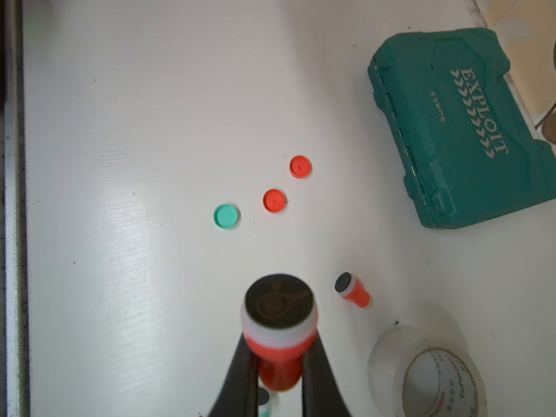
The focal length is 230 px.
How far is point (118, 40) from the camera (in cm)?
29.5
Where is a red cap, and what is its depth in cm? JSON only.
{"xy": [300, 165], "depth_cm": 29.5}
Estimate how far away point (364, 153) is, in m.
0.315
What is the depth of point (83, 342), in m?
0.222
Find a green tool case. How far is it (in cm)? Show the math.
Position in the image: (481, 171)
Edges: (433, 32), (497, 216)
Apparent span = √((497 - 433)² + (216 - 32)²) = 195 px
Real span ≈ 24.2 cm
Depth = focal length · real span / apparent span = 230 · 24.2 / 195 = 28.5 cm
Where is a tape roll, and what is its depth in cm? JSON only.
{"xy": [425, 381], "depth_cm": 26.3}
